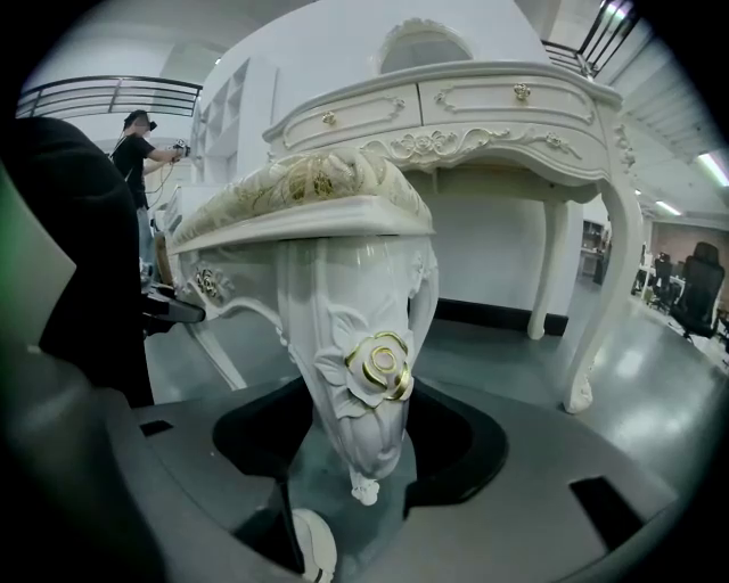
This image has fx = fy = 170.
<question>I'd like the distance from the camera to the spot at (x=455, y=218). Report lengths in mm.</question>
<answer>592</answer>
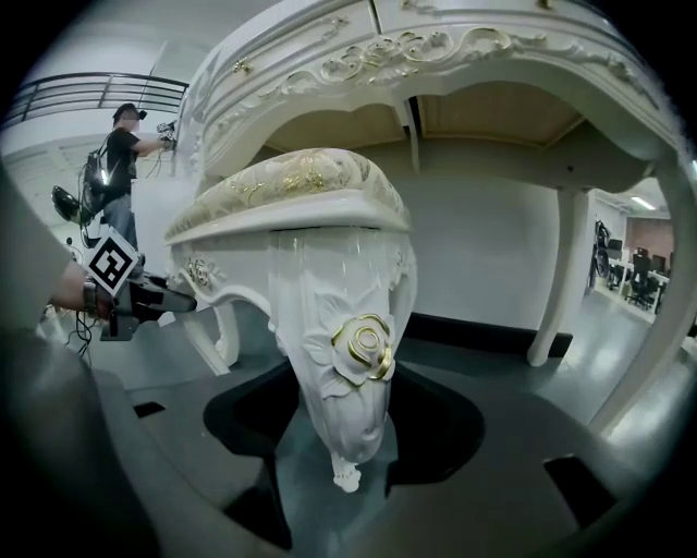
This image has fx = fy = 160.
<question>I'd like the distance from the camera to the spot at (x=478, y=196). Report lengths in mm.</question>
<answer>346</answer>
